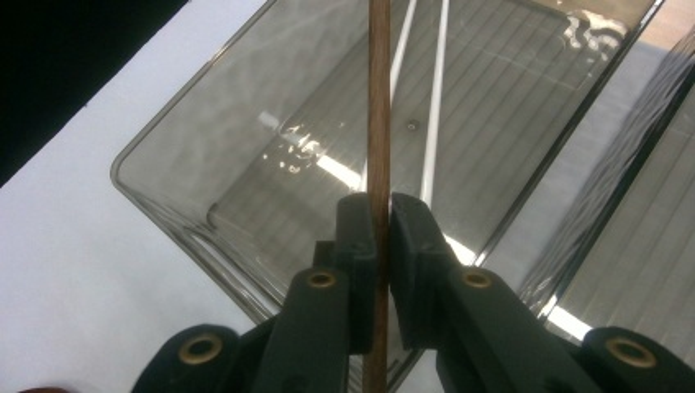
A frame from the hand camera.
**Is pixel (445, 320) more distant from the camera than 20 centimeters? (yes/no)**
no

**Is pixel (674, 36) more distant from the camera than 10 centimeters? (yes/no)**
yes

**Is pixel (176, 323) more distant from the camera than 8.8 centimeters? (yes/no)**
yes

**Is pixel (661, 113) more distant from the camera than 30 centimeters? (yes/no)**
no

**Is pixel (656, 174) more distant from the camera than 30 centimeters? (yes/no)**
no

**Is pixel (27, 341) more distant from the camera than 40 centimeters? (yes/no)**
no

